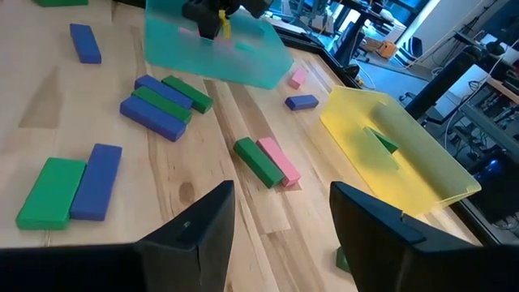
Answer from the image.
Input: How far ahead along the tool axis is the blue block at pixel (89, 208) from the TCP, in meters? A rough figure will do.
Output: 0.09 meters
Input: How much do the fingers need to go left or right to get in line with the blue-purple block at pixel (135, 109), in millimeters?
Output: 163 millimeters to the left
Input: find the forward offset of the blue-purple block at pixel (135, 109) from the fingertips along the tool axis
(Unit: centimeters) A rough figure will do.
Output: 21 centimeters
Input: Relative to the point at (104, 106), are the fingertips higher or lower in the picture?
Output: lower
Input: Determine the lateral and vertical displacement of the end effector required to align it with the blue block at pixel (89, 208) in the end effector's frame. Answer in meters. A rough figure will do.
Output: 0.15 meters to the left, 0.07 meters down
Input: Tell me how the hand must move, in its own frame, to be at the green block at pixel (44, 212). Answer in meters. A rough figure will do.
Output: 0.18 meters to the left, 0.06 meters down, 0.07 meters forward
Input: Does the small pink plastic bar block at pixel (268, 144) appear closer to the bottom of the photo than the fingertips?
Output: no
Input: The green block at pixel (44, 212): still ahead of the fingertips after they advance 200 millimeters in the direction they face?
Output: no
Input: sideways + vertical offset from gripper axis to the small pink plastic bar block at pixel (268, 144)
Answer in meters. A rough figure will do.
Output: 0.01 meters to the left, 0.07 meters down
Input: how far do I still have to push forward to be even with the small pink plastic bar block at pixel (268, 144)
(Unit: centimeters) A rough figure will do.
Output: 25 centimeters
